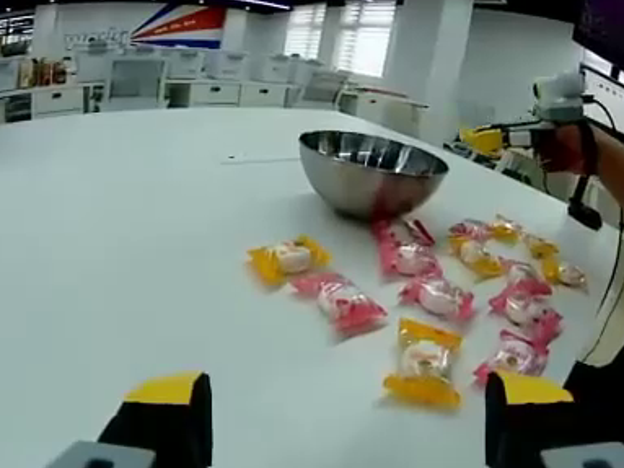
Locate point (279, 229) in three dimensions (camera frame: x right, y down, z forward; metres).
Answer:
(-0.038, -0.005, 0.395)

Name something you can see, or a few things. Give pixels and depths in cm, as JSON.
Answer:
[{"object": "white table", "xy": [62, 289], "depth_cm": 23.8}, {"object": "scattered marshmallows", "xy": [422, 289], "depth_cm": 29.5}]

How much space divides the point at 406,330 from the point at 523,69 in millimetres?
5207

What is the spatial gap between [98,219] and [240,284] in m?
0.206

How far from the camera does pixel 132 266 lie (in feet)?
0.945

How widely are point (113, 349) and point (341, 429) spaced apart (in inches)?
6.32

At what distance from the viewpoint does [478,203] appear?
59.0 centimetres

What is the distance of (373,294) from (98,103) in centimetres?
239.3

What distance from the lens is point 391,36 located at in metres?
4.733

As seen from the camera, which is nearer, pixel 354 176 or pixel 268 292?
pixel 268 292

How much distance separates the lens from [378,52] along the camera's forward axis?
4.977 meters

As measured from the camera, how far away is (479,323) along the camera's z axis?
0.278m

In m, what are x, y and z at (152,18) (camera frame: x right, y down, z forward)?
(-3.619, -4.517, 5.787)

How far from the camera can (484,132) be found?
416 millimetres

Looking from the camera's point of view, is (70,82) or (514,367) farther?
(70,82)

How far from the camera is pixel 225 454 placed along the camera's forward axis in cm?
15.6

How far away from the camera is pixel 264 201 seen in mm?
462

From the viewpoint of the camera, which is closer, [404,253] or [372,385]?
[372,385]
